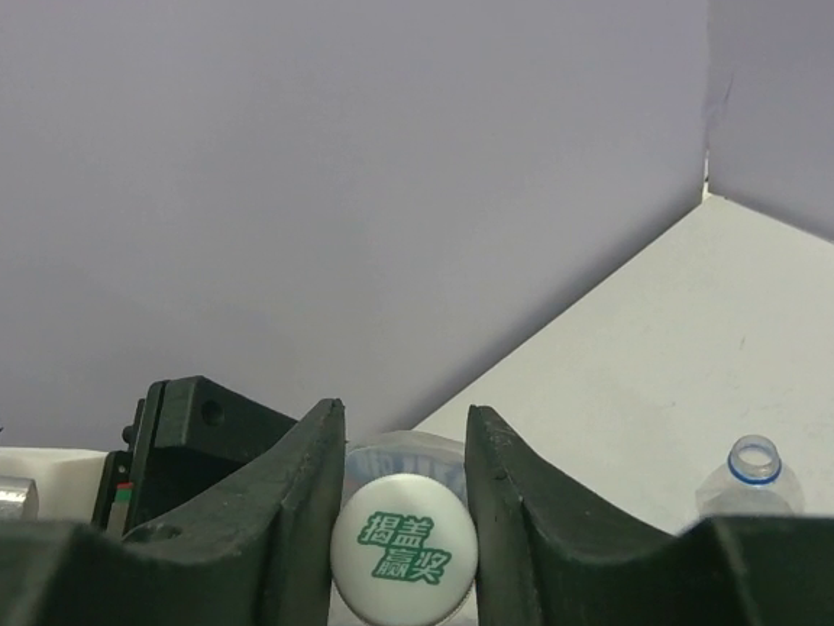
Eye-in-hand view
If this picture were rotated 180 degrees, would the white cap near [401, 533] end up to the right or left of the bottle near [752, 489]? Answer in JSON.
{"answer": "right"}
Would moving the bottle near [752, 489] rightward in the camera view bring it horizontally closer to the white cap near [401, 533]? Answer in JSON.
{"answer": "no"}
